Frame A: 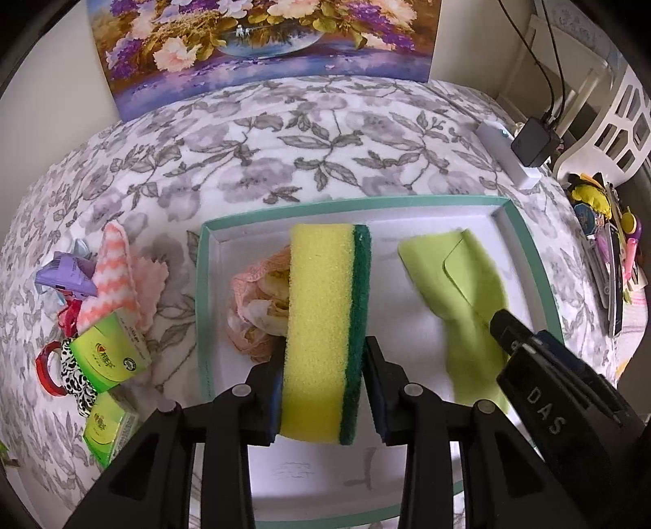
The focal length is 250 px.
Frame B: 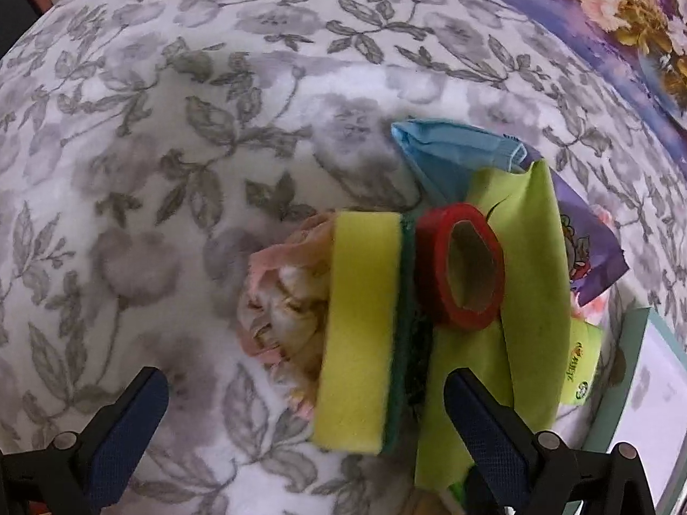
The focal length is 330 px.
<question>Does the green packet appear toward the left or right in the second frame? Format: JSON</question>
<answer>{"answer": "right"}</answer>
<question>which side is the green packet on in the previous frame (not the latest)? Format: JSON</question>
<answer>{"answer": "left"}</answer>
